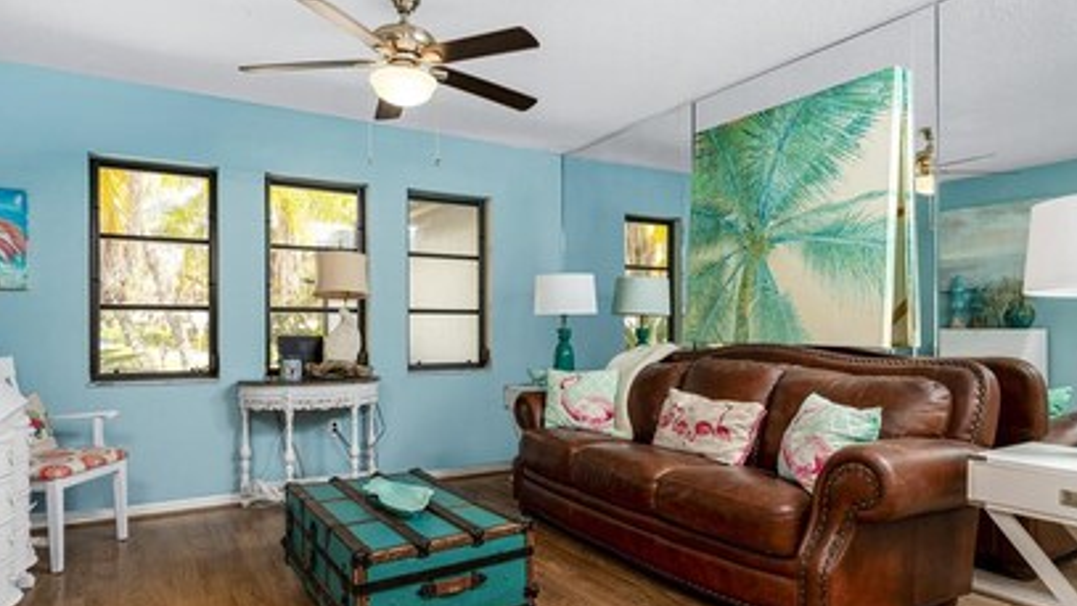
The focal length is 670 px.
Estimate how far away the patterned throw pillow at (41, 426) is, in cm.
341.0
